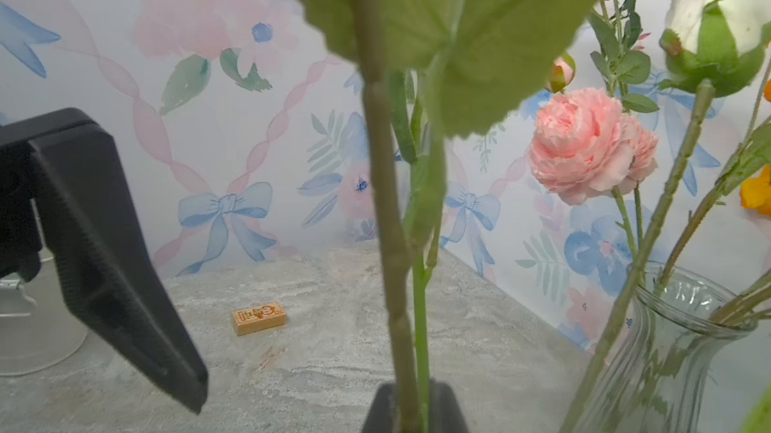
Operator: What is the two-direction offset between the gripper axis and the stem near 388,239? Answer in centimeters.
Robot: 1 cm left, 3 cm up
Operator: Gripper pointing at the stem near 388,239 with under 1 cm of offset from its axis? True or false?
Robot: false
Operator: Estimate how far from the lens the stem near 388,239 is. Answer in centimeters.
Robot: about 10 cm
